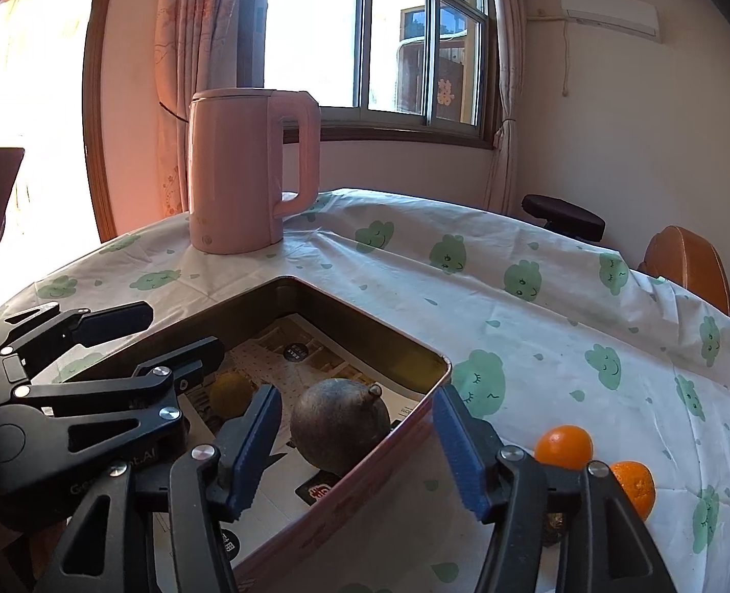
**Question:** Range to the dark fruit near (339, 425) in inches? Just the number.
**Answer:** 5

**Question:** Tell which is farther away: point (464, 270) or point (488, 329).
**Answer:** point (464, 270)

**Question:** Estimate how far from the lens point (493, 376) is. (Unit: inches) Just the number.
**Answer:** 8

